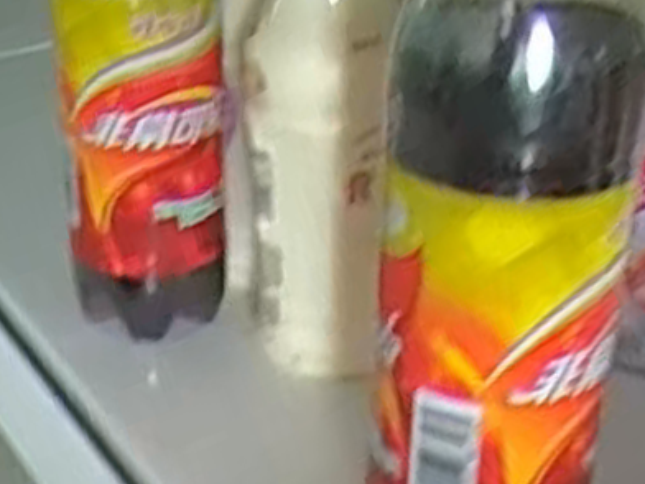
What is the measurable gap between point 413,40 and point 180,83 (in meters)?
0.153

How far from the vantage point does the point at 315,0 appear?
432 millimetres

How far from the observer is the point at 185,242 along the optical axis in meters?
0.480

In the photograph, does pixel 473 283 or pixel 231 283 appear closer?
pixel 473 283

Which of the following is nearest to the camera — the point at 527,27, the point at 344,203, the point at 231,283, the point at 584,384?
the point at 527,27

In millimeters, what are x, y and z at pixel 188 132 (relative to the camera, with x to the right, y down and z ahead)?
(-48, -39, 466)

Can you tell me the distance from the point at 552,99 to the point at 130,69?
0.605 feet

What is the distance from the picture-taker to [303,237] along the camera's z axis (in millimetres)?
455

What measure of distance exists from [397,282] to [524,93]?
60mm

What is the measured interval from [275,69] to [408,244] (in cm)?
12.8

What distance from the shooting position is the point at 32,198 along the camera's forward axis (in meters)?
0.902

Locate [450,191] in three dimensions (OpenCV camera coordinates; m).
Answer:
(0.030, -0.012, 0.322)

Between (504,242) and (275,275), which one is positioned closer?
(504,242)

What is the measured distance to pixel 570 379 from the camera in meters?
0.338

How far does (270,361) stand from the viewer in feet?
1.596

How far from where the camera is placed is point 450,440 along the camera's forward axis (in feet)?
1.133

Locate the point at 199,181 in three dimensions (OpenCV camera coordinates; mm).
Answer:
(-45, -22, 477)

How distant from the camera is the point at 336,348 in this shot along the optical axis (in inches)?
18.45

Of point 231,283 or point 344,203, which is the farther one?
point 231,283

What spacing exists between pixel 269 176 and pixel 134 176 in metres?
0.050

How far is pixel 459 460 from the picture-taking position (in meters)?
0.347

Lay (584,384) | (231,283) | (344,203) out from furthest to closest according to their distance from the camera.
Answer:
(231,283) > (344,203) > (584,384)
